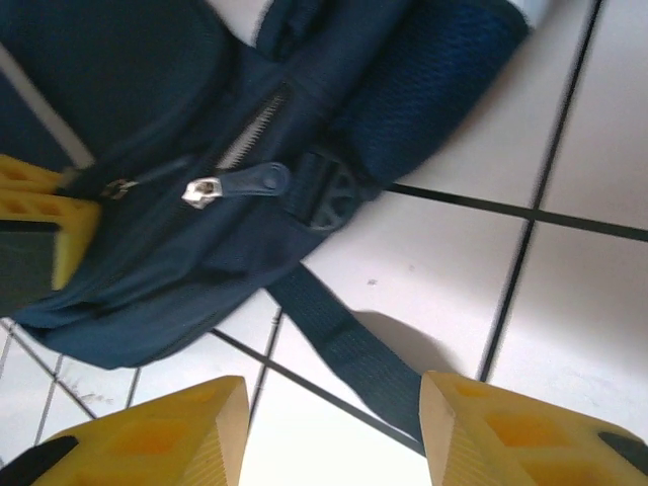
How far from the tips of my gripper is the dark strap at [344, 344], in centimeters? Approx. 8.7 cm.
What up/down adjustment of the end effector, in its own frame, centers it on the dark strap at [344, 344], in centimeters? 4.6 cm down.
